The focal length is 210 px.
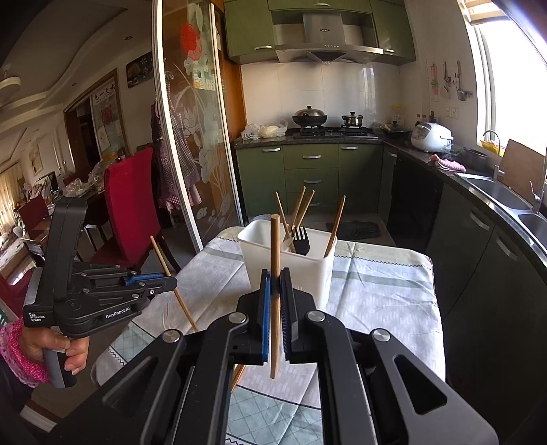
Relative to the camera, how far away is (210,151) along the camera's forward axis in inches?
51.01

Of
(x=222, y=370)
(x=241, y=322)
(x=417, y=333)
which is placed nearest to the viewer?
(x=222, y=370)

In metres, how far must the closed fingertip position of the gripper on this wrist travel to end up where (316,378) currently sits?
0.238

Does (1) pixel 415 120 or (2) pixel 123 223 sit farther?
(1) pixel 415 120

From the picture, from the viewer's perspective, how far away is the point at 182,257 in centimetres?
173.5

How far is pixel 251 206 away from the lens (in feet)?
6.578

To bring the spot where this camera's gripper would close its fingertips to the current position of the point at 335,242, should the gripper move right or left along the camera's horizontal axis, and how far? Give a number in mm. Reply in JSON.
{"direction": "right", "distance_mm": 87}

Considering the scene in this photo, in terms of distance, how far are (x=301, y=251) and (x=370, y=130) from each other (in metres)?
2.031

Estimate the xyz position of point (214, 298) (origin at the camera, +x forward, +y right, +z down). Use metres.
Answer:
(0.417, -0.122, 0.153)

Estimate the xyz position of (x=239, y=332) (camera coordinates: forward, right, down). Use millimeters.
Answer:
(72, -12, 40)

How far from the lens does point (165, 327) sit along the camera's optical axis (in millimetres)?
351

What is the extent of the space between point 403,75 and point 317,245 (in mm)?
2402

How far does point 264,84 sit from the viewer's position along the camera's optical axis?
1837 mm

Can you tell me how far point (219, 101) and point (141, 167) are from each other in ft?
2.709

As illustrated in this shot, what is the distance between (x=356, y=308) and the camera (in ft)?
1.162

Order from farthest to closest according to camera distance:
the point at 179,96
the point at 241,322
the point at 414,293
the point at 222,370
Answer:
the point at 179,96, the point at 414,293, the point at 241,322, the point at 222,370

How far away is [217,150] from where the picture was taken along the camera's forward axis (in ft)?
4.689

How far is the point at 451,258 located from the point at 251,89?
223.5cm

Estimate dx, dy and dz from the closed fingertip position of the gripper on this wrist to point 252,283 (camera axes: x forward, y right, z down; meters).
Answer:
(0.237, -0.035, 0.066)

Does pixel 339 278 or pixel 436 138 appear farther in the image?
pixel 436 138

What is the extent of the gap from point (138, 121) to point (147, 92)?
421 millimetres

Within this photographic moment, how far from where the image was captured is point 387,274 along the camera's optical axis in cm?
41.3

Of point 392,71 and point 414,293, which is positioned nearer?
point 414,293

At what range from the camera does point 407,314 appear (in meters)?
0.314

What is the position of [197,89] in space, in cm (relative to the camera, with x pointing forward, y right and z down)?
(104.5, -45.9, -84.2)

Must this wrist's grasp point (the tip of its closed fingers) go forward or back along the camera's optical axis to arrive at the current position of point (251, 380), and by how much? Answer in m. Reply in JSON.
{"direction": "forward", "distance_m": 0.131}

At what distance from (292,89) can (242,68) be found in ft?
1.926
